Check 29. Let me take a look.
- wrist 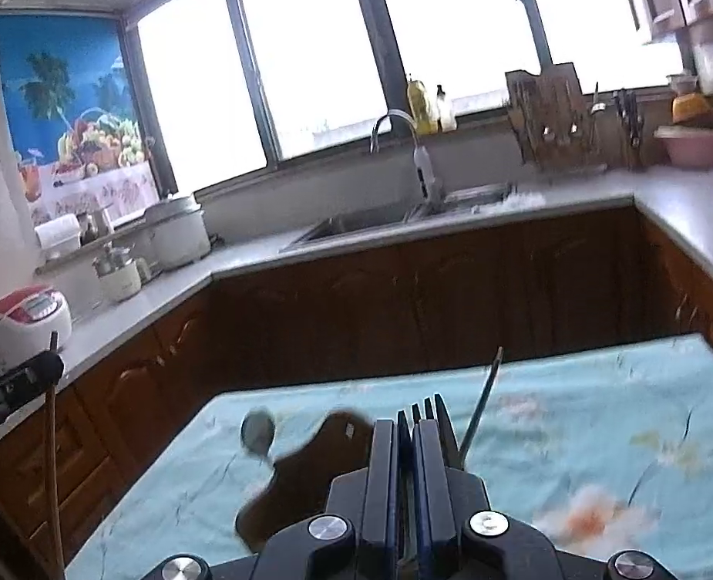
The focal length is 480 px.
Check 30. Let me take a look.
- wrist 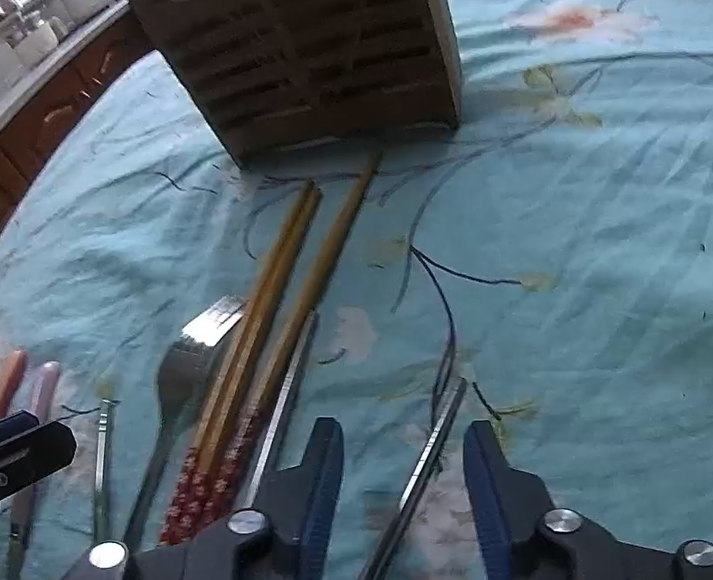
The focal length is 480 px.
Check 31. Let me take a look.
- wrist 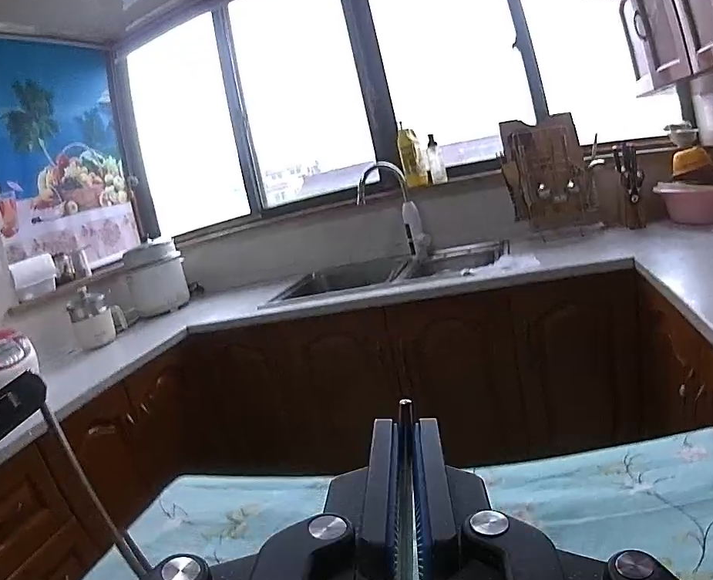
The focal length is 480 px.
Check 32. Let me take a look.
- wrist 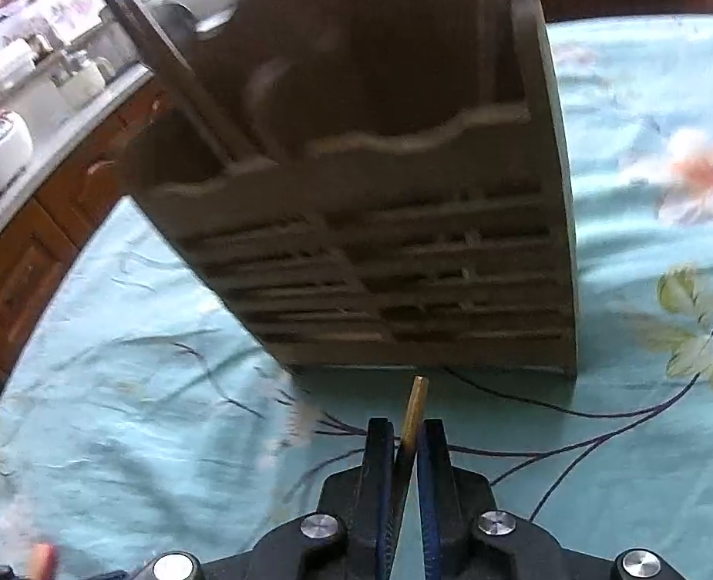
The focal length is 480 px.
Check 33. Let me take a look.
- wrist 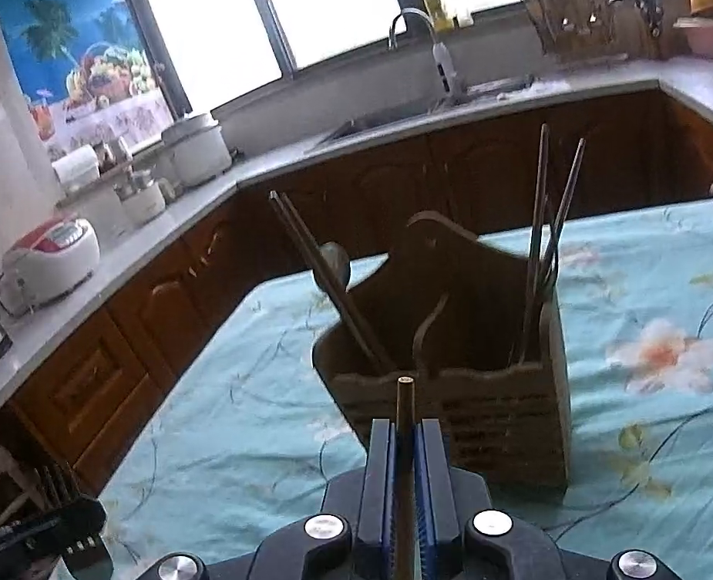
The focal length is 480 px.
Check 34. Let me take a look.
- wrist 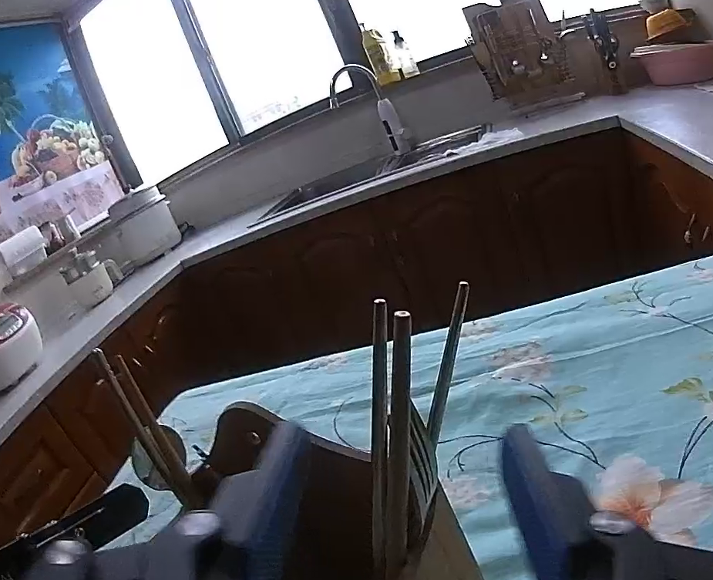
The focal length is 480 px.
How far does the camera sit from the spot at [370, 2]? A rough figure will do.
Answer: The camera sees the spot at [370, 2] at a depth of 171 centimeters.
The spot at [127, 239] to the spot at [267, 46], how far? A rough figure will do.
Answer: The vector from the spot at [127, 239] to the spot at [267, 46] has a length of 103 centimeters.
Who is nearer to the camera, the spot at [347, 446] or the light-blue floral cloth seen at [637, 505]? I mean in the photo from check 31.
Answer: In the comparison between the spot at [347, 446] and the light-blue floral cloth seen at [637, 505], the closer to the camera is the light-blue floral cloth seen at [637, 505].
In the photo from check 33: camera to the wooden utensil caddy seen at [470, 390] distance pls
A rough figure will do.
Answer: The camera sees the wooden utensil caddy seen at [470, 390] at a depth of 27 centimeters.
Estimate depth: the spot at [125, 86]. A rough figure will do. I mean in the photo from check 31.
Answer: From where the picture was taken, the spot at [125, 86] is about 221 centimeters away.
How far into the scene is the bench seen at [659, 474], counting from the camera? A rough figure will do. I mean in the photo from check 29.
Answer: The depth at the bench seen at [659, 474] is 36 centimeters.
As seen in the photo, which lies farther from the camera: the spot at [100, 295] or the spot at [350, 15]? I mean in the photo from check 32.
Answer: Of the spot at [100, 295] and the spot at [350, 15], the one sitting further away is the spot at [100, 295].
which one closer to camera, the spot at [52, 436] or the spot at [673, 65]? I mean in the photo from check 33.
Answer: Of the spot at [673, 65] and the spot at [52, 436], the one nearer the lens is the spot at [52, 436].
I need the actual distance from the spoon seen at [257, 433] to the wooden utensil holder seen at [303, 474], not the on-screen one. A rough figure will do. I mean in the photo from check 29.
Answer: The real-world distance between the spoon seen at [257, 433] and the wooden utensil holder seen at [303, 474] is approximately 4 centimeters.
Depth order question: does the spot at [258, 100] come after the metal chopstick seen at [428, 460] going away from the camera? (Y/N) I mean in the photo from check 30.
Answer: Y.
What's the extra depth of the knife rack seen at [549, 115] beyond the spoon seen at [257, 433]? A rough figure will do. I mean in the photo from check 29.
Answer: Seen from the camera, the knife rack seen at [549, 115] lies further off than the spoon seen at [257, 433] by about 115 centimeters.
